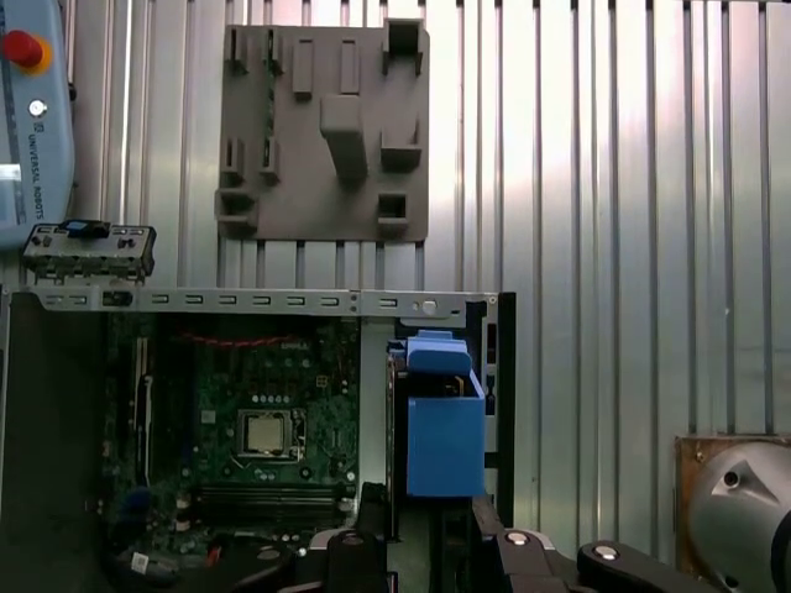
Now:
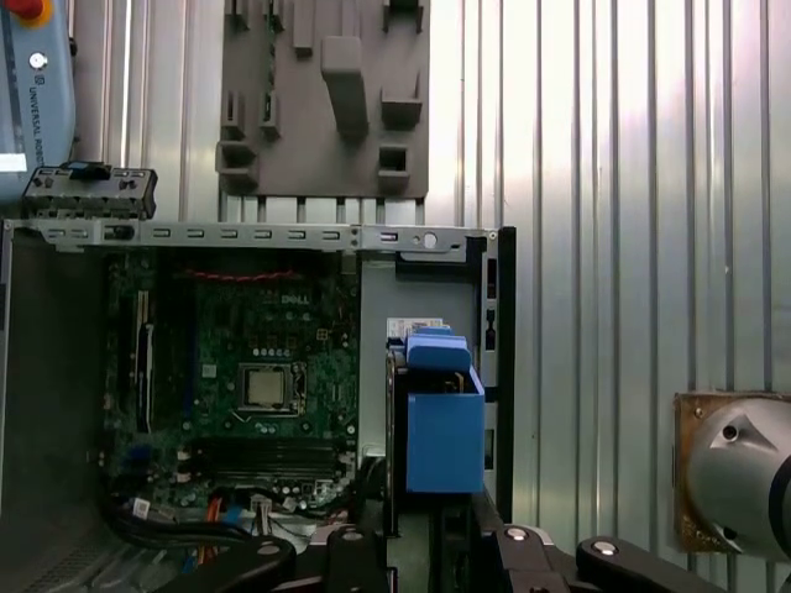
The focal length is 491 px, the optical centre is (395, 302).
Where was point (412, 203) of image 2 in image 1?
[411, 246]
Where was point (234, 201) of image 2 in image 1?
[233, 245]
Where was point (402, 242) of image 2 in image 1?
[401, 308]
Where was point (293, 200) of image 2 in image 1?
[292, 244]
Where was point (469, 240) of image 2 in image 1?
[468, 305]
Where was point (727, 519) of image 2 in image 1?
[729, 568]
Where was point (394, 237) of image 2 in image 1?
[394, 303]
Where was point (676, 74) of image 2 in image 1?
[676, 116]
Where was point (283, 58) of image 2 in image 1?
[282, 101]
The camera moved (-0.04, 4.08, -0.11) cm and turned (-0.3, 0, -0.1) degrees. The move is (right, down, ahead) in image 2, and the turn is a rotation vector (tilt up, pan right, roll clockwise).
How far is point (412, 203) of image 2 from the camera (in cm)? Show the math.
In image 1: (411, 246)
Lens distortion: small
Corrected for the turn = (411, 246) rotated by (0.3, 0, 0.1) degrees = (411, 243)
Parallax in y = 243 - 203 = 40 px
Pixels from centre = 243 - 302 = -59 px
Depth = (focal length * move down - pixels from centre * move ahead) / parallax = (491 * 4.08 - (-59) * (-0.11)) / 40 = (2003.28 - 6.49) / 40 = 1996.79 / 40 = 49.9 cm
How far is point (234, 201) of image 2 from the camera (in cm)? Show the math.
In image 1: (233, 245)
Lens distortion: small
Corrected for the turn = (233, 245) rotated by (0.3, 0, 0.1) degrees = (233, 242)
Parallax in y = 242 - 201 = 41 px
Pixels from centre = 242 - 302 = -60 px
Depth = (focal length * move down - pixels from centre * move ahead) / parallax = (491 * 4.08 - (-60) * (-0.11)) / 41 = (2003.28 - 6.6) / 41 = 1996.68 / 41 = 48.7 cm
